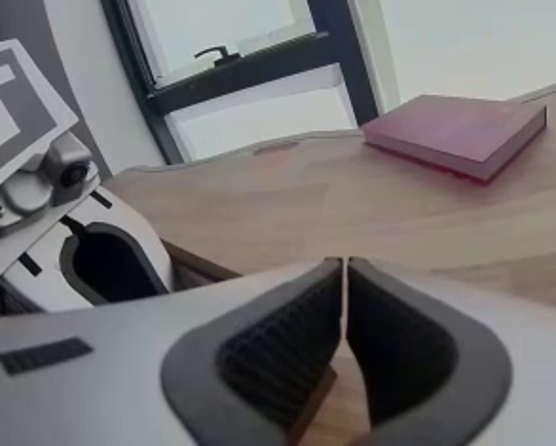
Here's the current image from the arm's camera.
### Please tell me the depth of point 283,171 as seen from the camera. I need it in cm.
49.3 centimetres.

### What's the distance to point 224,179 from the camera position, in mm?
575 millimetres.

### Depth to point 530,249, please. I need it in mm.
182 millimetres.

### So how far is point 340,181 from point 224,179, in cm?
26.8 centimetres.

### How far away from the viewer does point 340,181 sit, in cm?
38.9 centimetres.

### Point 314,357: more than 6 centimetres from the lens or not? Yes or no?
Yes.

